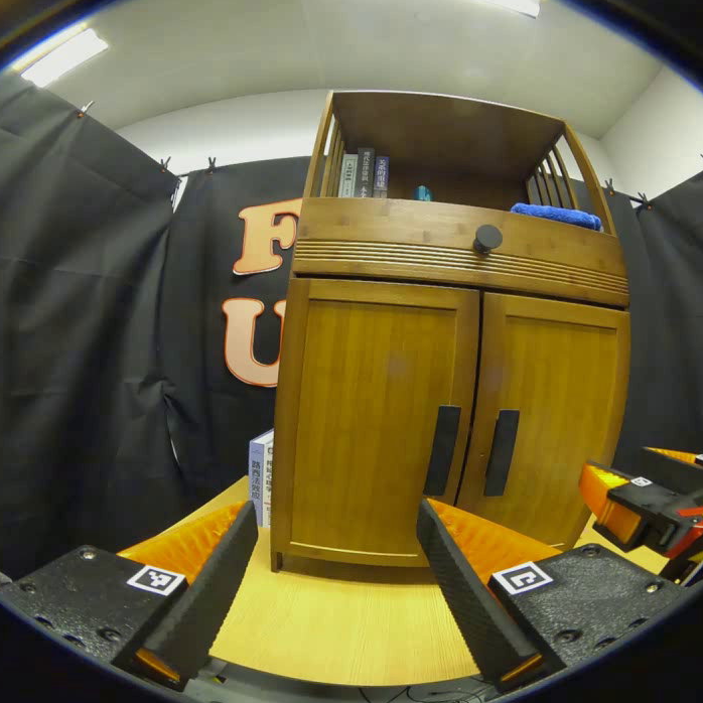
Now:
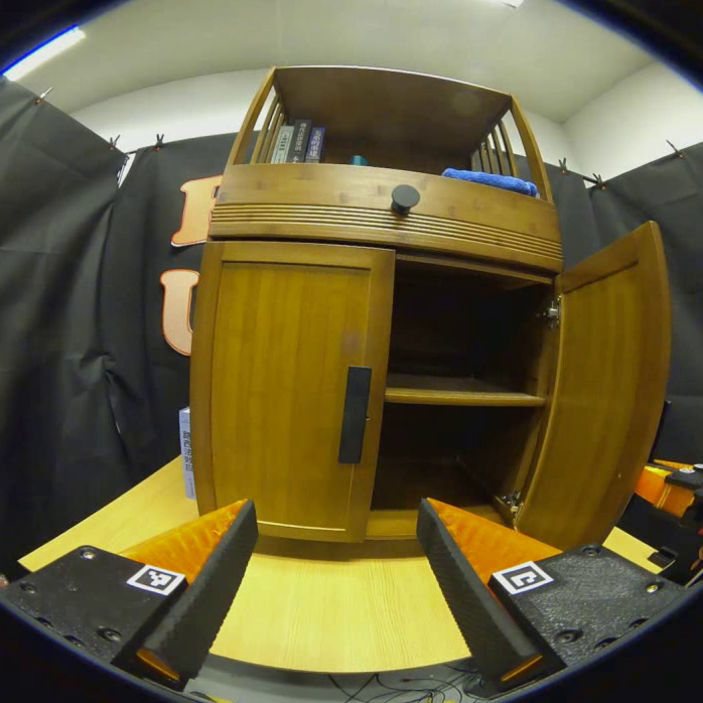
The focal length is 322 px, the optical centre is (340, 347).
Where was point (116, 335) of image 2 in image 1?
[175, 361]
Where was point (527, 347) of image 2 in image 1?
hidden
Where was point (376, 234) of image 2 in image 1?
[460, 274]
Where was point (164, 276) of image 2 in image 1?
[226, 304]
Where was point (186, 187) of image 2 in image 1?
[245, 214]
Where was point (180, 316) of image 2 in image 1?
[244, 345]
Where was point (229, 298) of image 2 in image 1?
[317, 337]
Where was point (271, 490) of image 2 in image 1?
[350, 521]
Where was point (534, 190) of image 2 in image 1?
[598, 224]
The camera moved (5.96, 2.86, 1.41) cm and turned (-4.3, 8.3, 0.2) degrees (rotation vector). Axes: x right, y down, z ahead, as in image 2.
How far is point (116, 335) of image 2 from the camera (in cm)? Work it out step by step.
Match in image 1: (175, 361)
Lens distortion: too large to triangulate
Depth by eye ≈ 97.2 cm
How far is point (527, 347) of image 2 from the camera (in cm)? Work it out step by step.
Match in image 1: hidden, so can't triangulate
Depth by eye ≈ 52.8 cm
